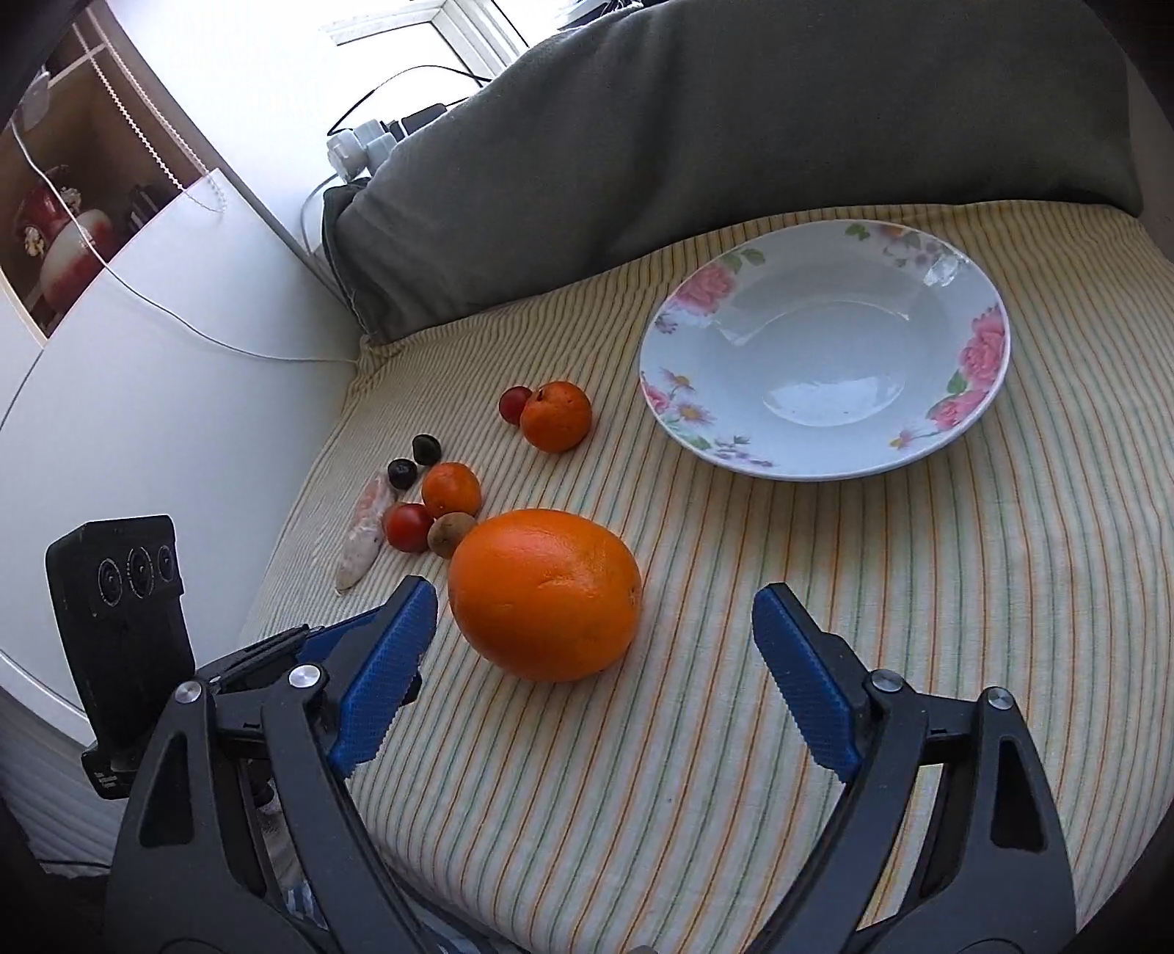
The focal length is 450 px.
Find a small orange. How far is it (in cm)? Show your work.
Position in the image: (556, 415)
Endpoints: (530, 443), (583, 391)
Apparent size = √((583 − 530)² + (443 − 391)²) = 74 px
Real size ≈ 4.1 cm
Distance from the camera = focal length × real size ÷ apparent size = 450 × 4.1 ÷ 74 = 24.9 cm
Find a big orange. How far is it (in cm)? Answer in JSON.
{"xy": [544, 588], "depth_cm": 13.6}
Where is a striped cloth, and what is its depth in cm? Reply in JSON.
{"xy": [654, 803], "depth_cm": 11.9}
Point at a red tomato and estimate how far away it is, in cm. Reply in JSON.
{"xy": [405, 521], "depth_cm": 25.8}
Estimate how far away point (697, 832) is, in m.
0.106
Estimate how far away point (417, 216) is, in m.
0.349
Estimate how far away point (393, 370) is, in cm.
49.4
